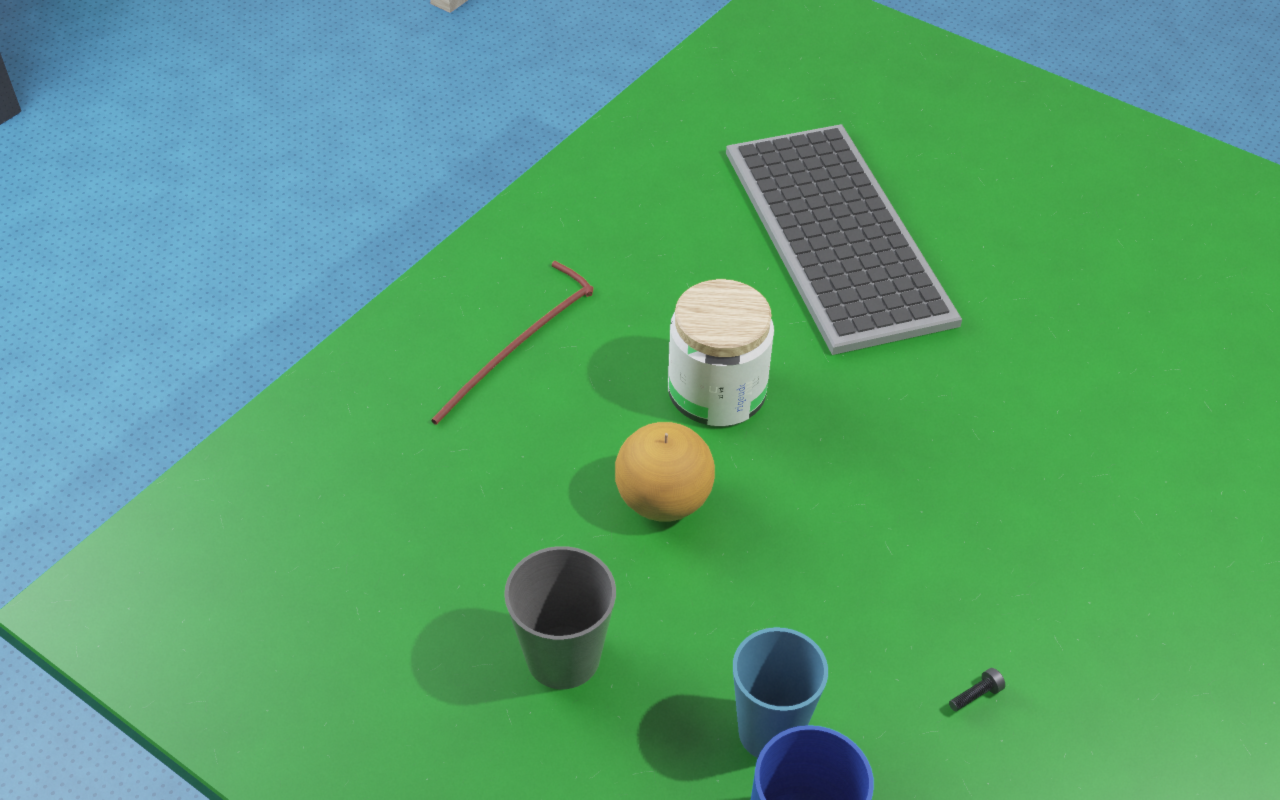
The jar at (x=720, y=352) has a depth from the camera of 1.28 metres.
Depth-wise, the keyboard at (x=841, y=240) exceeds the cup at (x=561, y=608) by 0.30 metres.
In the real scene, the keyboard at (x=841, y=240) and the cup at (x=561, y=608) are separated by 0.51 metres, point to point.
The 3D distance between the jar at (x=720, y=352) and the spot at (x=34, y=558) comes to 1.14 metres.
